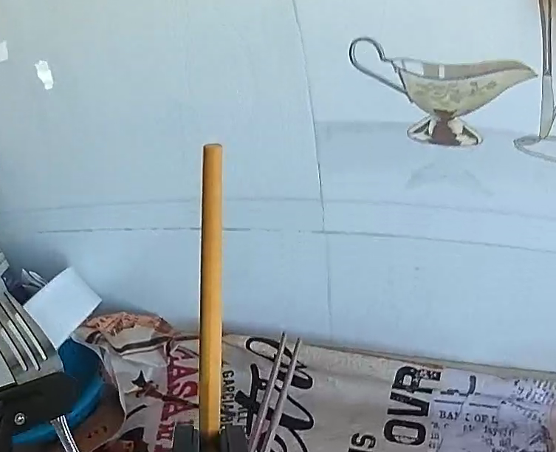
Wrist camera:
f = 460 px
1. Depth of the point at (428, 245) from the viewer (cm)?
It's 36.4 centimeters away.
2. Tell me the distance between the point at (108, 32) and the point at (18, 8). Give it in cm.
Around 10.4 centimeters, point to point.
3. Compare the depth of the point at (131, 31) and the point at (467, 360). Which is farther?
Probably the point at (467, 360).
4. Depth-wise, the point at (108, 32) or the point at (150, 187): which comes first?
Pretty sure it's the point at (108, 32).
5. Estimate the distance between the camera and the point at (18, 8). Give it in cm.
I'd say 34.4 centimeters.
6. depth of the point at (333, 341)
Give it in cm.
43.6 centimeters or so.
